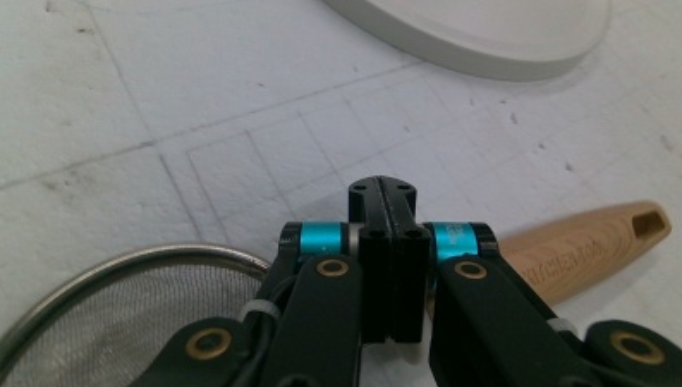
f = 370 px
Question: How far does the surface at (366, 9) lie from the point of view of this shot? Roughly is fine. Reply in plain English.
Answer: That's 6 in.

Question: Which object lies further away from the lens, the surface at (423, 374) or the surface at (383, 4)? Reply in plain English.
Answer: The surface at (383, 4), by depth.

Question: What's the length of the vector from the surface at (423, 374) to the wooden-handled strainer at (583, 248)? Roughly is fine. Reply in plain English.
Answer: 2 in or so.

